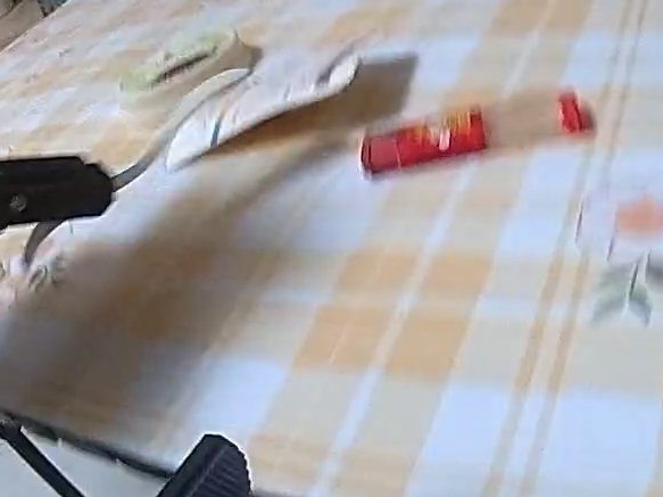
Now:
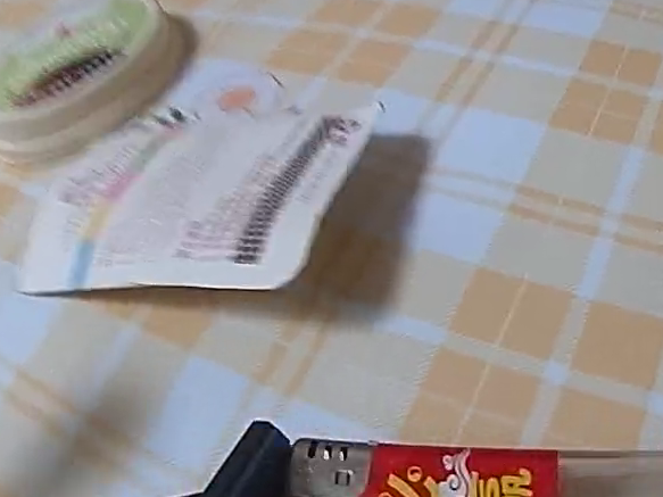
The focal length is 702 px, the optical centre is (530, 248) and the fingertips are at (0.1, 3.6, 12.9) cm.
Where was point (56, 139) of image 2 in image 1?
[178, 96]
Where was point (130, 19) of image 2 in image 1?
[214, 41]
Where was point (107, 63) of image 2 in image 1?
[204, 59]
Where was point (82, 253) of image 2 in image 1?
[216, 123]
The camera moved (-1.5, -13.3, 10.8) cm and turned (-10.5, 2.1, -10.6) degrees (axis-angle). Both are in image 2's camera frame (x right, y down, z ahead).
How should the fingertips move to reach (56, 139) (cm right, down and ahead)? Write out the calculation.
Same point in image 1: (178, 96)
Lens distortion: too large to triangulate
Depth by eye ≈ 19.5 cm
Right of the camera ≈ -16.0 cm
Down from the camera ≈ -3.7 cm
Offset = (right, down, depth) - fingertips = (-16.0, -3.7, 19.5) - (0.1, 3.6, 12.9) = (-16.1, -7.3, 6.6) cm
Between the fingers? no
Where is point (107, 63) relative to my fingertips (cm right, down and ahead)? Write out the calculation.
Same point in image 1: (204, 59)
Lens distortion: too large to triangulate
Depth by eye ≈ 20.3 cm
Right of the camera ≈ -14.5 cm
Down from the camera ≈ -6.3 cm
Offset = (right, down, depth) - fingertips = (-14.5, -6.3, 20.3) - (0.1, 3.6, 12.9) = (-14.6, -9.9, 7.4) cm
Between the fingers? no
